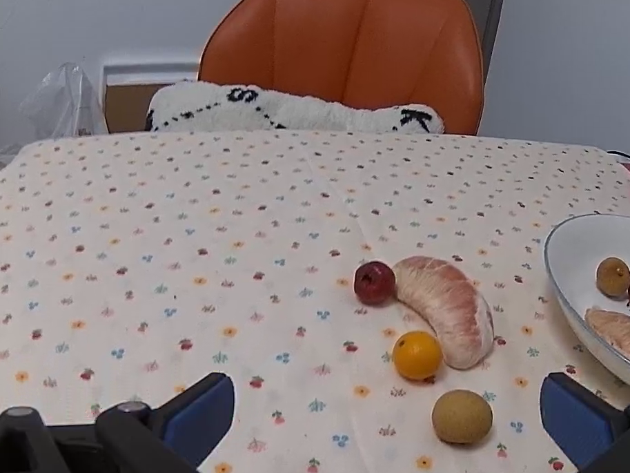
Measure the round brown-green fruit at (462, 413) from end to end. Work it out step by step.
Real size ≈ 2.5 cm
Opposite edges: (462, 389), (462, 444)
Size in pixels = 444 - 389 = 55 px
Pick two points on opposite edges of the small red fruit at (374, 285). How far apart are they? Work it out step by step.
Real size ≈ 2.6 cm
Opposite edges: (374, 261), (374, 305)
Size in pixels = 305 - 261 = 44 px
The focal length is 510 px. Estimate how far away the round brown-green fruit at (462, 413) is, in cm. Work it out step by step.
Distance from the camera = focal length × real size / size in pixels = 510 × 2.5 / 55 = 23.2 cm
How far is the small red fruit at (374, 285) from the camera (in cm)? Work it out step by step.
Distance from the camera = focal length × real size / size in pixels = 510 × 2.6 / 44 = 30.1 cm
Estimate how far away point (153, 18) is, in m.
1.406
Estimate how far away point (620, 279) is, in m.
0.333
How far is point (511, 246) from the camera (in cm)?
39.1
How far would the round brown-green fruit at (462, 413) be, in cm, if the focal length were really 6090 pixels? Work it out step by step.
Distance from the camera = focal length × real size / size in pixels = 6090 × 2.5 / 55 = 276.8 cm
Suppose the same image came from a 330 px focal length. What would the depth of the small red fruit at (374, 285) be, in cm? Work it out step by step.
Distance from the camera = focal length × real size / size in pixels = 330 × 2.6 / 44 = 19.5 cm
